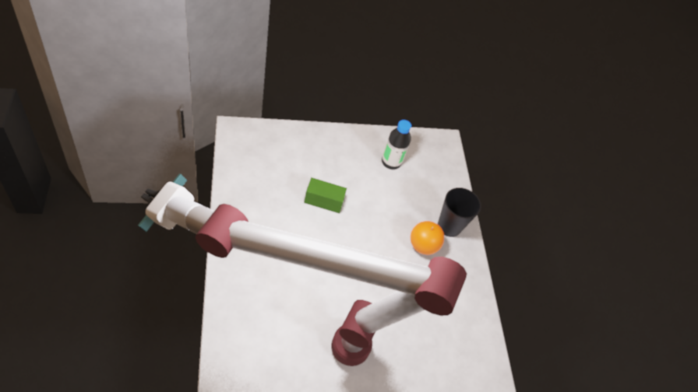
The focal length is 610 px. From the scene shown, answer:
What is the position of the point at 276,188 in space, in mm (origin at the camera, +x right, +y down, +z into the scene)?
(-171, -17, 1442)

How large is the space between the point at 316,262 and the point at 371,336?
24.6 cm

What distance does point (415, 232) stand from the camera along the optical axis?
1.37 m

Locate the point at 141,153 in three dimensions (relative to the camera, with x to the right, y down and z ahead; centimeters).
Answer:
(-74.0, -15.1, 218.8)

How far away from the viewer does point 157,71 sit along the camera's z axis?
1.87 meters

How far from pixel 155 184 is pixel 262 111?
677 millimetres

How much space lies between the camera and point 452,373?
125.6 centimetres

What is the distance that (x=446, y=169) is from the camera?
1561 millimetres

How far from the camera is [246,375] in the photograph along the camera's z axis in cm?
118.5

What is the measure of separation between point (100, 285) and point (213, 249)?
4.664 feet

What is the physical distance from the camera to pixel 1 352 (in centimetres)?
204.0

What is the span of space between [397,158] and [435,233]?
23.2cm

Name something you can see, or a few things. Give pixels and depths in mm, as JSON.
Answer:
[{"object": "box", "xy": [325, 195], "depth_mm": 1393}, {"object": "bottle", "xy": [396, 145], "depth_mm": 1456}, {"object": "cup", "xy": [460, 207], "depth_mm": 1443}]

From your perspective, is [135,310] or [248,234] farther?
[135,310]

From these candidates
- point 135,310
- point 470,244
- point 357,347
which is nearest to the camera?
point 357,347

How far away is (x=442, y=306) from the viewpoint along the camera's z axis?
36.07 inches

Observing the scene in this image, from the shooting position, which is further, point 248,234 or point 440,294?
point 248,234

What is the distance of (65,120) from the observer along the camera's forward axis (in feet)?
6.75
